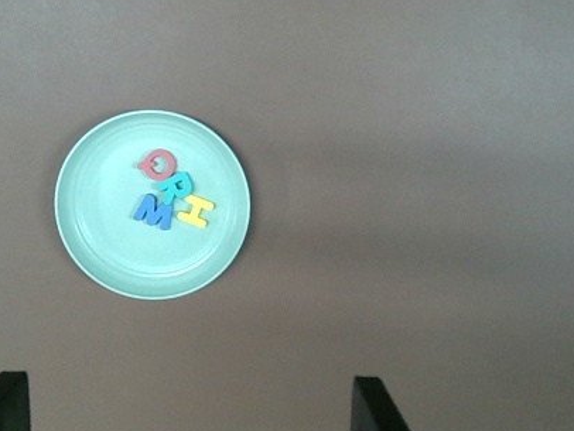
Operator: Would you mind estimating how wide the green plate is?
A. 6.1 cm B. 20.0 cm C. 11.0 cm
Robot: B.
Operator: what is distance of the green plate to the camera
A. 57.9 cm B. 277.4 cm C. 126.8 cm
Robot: A.
